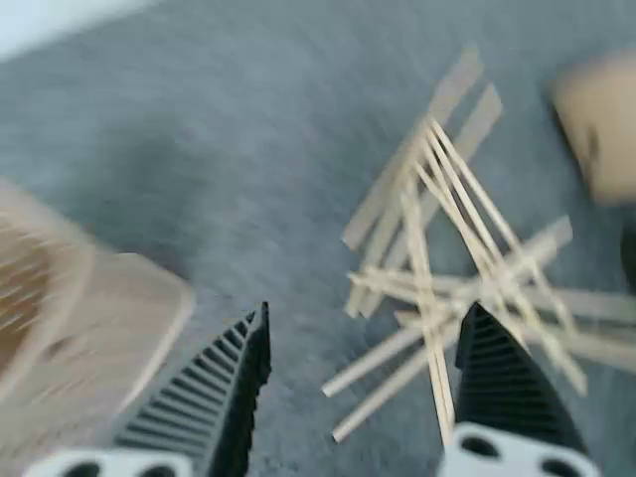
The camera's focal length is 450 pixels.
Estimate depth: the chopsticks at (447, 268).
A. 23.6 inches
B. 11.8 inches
B
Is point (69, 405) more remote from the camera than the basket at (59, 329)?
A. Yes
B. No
A
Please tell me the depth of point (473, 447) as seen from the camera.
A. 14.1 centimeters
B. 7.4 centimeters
B
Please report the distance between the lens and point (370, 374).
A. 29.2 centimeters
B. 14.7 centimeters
A
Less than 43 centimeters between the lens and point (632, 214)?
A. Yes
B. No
A
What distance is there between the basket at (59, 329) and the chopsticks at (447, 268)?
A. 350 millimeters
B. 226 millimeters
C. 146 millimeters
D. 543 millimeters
B
